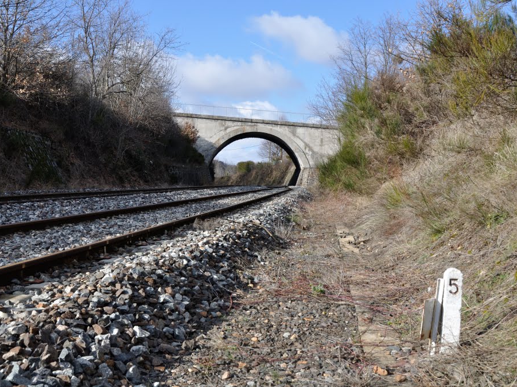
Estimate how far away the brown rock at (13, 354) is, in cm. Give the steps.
Edges: (4, 359), (20, 347)
Physical span: about 11.4 cm
Span in the image = sqrt((20 - 4)^2 + (359 - 347)^2) = 20 px
Focal length: about 430 px
Depth = focal length * physical span / span in the image = 430 * 11.4 / 20 = 245.1 cm
